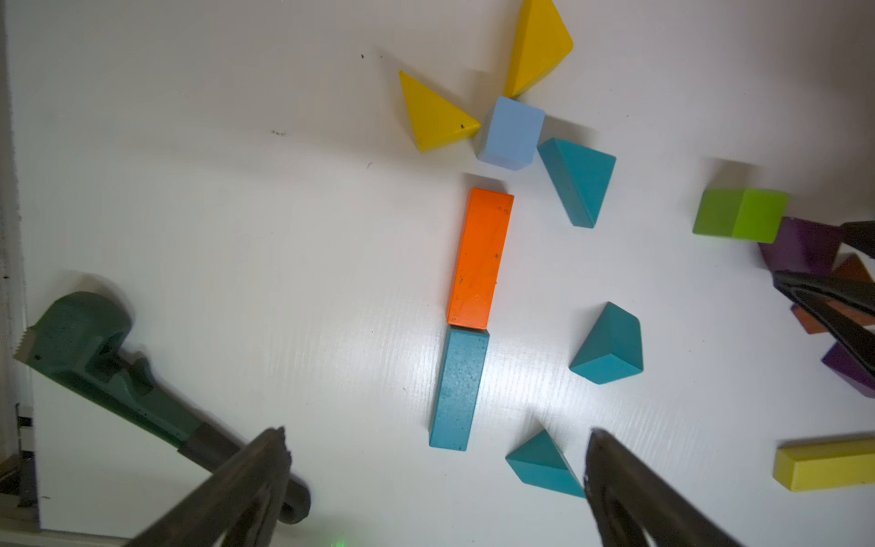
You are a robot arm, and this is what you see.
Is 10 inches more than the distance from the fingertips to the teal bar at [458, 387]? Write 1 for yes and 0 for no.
1
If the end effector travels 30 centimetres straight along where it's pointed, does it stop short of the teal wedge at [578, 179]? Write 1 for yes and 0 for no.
0
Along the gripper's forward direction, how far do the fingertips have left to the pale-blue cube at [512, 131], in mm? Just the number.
132
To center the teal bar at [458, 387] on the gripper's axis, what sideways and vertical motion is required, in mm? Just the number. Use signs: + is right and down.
[16, 84]
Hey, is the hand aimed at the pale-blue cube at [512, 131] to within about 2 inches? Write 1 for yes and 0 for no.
0
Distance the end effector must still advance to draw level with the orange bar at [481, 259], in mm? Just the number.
127
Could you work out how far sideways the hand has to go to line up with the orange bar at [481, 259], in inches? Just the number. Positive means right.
1.2
